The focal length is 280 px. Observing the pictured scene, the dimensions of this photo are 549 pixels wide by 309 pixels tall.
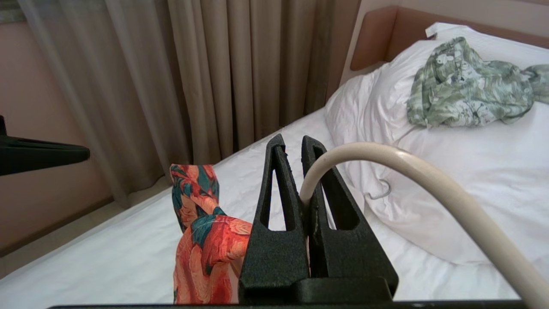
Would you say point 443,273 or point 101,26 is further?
point 101,26

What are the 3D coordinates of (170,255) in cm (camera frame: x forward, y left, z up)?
(81.9, 31.6, -30.1)

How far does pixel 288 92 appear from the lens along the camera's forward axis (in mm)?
2062

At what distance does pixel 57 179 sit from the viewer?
1454 millimetres

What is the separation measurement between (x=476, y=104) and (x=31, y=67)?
167.9 cm

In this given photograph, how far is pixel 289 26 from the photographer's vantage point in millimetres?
1817

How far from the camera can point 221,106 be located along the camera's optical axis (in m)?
1.723

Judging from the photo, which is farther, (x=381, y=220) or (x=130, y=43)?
(x=130, y=43)

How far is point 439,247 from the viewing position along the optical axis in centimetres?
83.6

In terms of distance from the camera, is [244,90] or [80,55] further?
[244,90]

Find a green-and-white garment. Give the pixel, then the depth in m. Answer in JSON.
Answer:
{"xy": [467, 83], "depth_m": 0.801}

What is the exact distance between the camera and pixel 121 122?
153.6 centimetres

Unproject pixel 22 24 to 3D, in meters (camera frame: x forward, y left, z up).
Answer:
(1.099, 1.017, 0.520)

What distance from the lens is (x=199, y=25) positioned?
4.741ft

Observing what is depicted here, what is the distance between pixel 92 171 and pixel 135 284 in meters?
1.104

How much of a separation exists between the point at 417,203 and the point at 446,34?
78.3 cm

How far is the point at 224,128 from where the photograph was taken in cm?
180.2

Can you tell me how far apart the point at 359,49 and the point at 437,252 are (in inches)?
40.65
